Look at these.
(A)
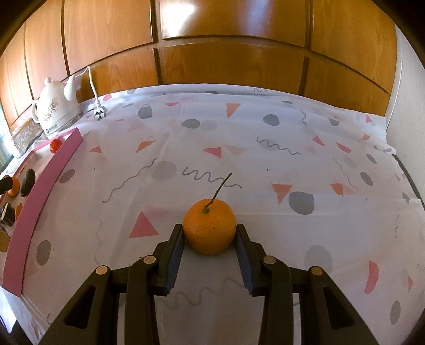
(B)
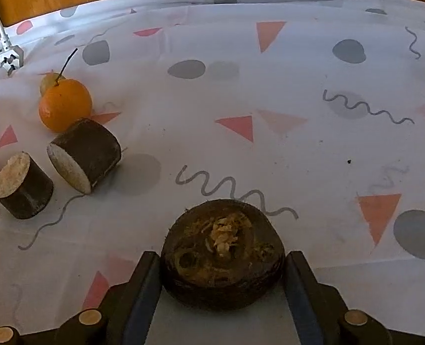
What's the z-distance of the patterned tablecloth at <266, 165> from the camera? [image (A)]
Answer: 7 inches.
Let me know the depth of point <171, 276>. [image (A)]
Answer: 3 inches.
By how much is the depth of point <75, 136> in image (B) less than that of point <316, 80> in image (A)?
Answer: 6 inches.
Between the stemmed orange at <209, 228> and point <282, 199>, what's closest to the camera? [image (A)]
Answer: The stemmed orange at <209, 228>.
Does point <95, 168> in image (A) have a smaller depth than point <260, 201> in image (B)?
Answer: No.
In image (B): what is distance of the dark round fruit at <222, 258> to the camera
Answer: 4 inches.
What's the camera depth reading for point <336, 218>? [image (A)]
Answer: 5 inches.
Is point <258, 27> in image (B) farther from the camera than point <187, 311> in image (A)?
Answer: Yes.
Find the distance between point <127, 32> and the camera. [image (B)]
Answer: 12 inches.
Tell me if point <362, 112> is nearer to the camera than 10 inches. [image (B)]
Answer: Yes.
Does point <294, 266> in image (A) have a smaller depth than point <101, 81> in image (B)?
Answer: Yes.
